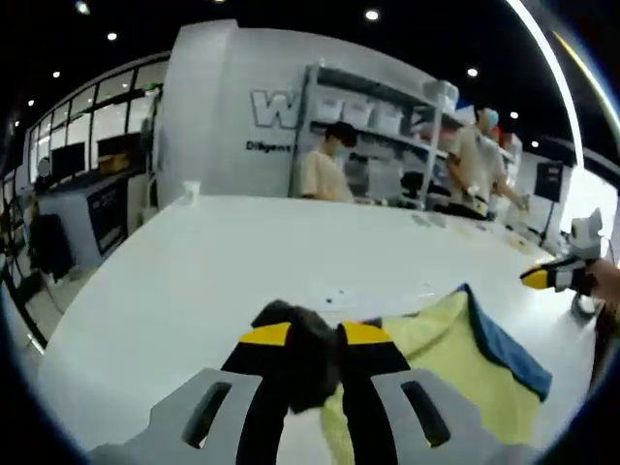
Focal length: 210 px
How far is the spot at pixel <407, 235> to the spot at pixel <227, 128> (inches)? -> about 89.0in
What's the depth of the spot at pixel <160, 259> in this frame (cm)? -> about 33.7cm
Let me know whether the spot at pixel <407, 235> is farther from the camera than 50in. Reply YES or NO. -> NO
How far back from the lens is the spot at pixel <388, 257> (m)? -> about 0.493m
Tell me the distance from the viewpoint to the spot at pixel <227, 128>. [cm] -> about 201.3cm
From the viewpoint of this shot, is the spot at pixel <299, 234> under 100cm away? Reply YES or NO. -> YES
